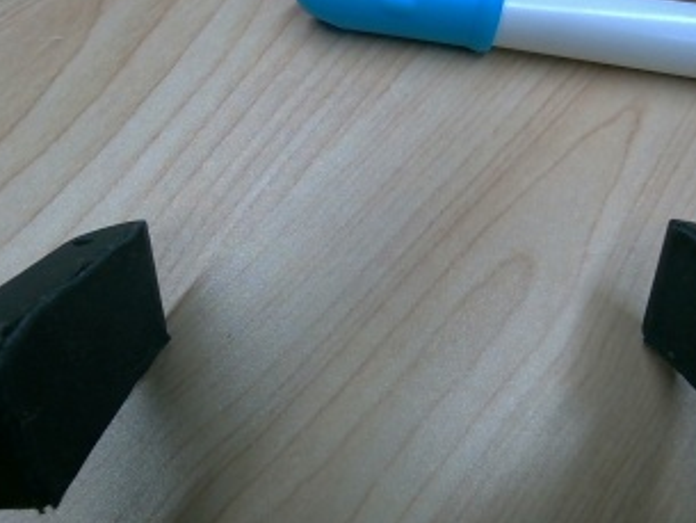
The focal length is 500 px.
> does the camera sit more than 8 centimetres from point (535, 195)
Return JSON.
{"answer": true}
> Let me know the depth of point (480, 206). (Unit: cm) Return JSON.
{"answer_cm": 10.4}
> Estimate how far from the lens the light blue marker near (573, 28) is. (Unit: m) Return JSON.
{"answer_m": 0.106}
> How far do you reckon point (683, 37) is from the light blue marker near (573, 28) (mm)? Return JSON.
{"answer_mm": 24}
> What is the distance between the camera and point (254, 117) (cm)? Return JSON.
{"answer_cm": 11.4}
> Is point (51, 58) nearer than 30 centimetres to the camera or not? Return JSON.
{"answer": true}
